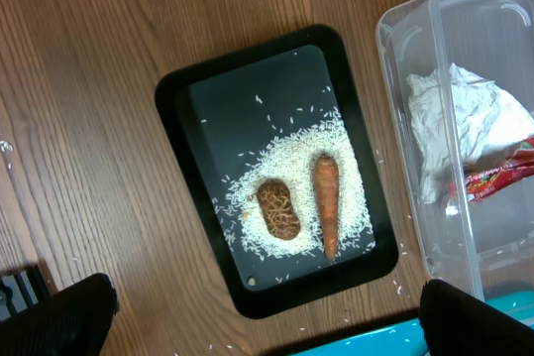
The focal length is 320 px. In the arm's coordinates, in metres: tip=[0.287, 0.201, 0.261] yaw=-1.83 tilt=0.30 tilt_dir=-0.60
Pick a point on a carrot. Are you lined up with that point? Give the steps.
Carrot: pixel (325, 168)
Going straight down, the gripper lands at: (243, 167)
Gap right in the picture ~ 0.084 m
Gap up in the picture ~ 0.003 m
Picture right, in the arm's axes = (cos(yaw), sin(yaw)) = (cos(-1.83), sin(-1.83)) = (-0.256, -0.967)
Picture up, in the arm's axes = (-sin(yaw), cos(yaw)) = (0.967, -0.256)
Move = gap right * picture right + gap up * picture up = 0.084 * (-0.256, -0.967) + 0.003 * (0.967, -0.256) = (-0.019, -0.082) m
Goal = tip + move = (0.287, 0.201) + (-0.019, -0.082) = (0.268, 0.119) m
Length of the move = sqrt((-0.019)**2 + (-0.082)**2) = 0.084 m
Lined up (within 0.02 m)? 0.084 >= 0.02, so no
